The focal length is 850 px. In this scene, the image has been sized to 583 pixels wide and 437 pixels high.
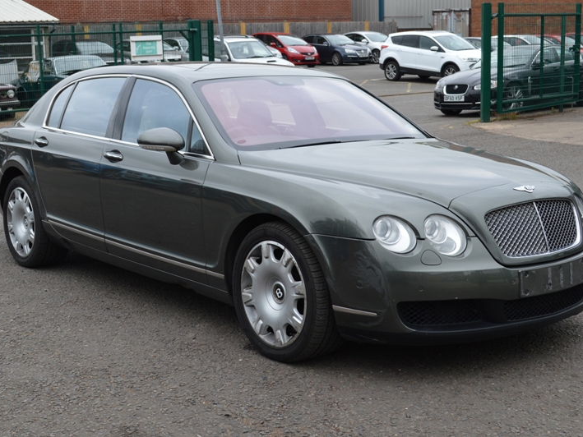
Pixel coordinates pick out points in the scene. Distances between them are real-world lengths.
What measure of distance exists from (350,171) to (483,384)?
48.8 inches

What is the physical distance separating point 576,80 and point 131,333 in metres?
15.9

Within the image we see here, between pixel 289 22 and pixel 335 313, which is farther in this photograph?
pixel 289 22

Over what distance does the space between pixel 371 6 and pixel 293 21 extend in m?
7.20

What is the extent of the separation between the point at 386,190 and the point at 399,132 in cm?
140

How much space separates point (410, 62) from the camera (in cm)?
2907

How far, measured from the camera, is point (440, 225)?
395 centimetres

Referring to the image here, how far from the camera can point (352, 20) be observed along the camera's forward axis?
55664 millimetres

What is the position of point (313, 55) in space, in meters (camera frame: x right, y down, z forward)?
(0.99, -7.24, 37.74)

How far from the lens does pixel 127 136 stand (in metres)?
5.40

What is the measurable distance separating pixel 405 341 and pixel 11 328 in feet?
8.08

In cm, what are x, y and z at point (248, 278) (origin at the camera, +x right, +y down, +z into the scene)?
(-23, 32, 449)

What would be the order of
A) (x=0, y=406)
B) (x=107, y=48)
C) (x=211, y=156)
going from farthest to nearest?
(x=107, y=48) → (x=211, y=156) → (x=0, y=406)

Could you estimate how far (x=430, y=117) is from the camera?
1815cm

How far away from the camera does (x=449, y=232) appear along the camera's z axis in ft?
12.9

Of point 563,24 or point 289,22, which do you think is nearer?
point 563,24

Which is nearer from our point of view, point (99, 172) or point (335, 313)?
point (335, 313)

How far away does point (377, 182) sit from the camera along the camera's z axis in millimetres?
4185

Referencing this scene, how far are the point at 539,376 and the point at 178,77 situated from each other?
8.97 feet

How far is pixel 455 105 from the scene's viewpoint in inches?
707

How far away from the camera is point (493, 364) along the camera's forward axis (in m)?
4.24

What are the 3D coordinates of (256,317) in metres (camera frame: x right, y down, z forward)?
(-0.18, 0.52, 4.47)

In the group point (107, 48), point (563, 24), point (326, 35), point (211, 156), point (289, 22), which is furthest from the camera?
point (289, 22)
